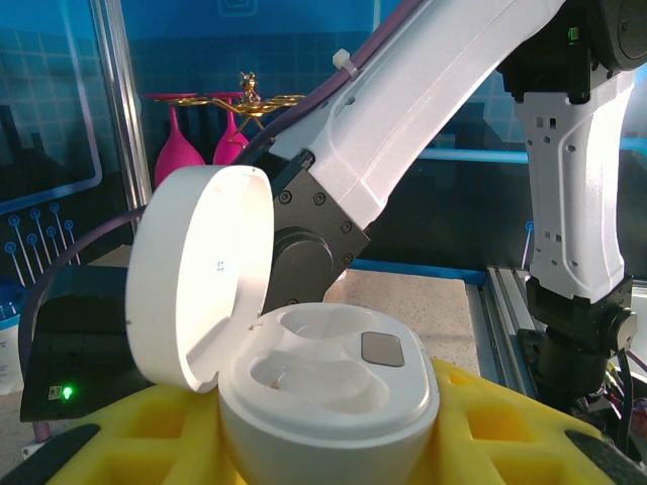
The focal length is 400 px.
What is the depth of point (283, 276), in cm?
17.3
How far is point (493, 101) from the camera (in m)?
0.64
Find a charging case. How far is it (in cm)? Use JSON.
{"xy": [327, 384], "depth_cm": 6.7}
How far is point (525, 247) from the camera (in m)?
0.70
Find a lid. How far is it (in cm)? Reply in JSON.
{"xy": [183, 335], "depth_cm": 5.8}
